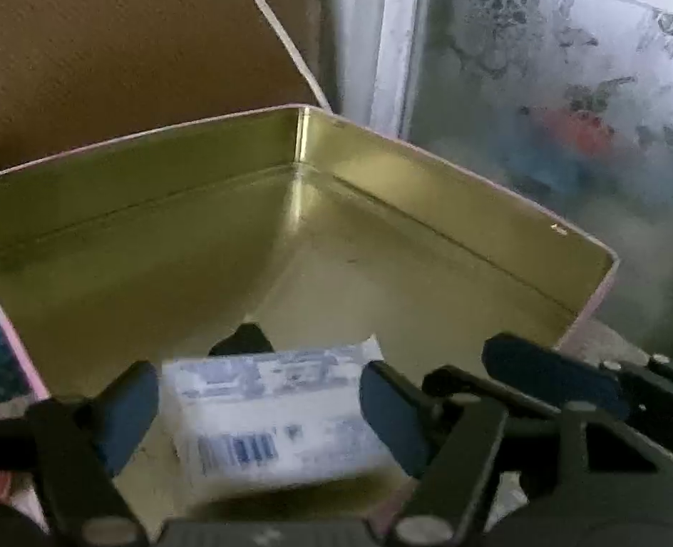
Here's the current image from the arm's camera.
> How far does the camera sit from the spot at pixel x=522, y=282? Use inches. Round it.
roughly 14 in
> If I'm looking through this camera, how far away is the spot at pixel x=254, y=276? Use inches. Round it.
roughly 14 in
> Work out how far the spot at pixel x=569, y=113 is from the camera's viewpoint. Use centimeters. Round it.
roughly 46 cm
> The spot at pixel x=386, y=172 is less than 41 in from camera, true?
yes
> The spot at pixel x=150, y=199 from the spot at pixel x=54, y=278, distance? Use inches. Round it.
roughly 4 in
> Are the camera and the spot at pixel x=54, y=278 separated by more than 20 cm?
yes
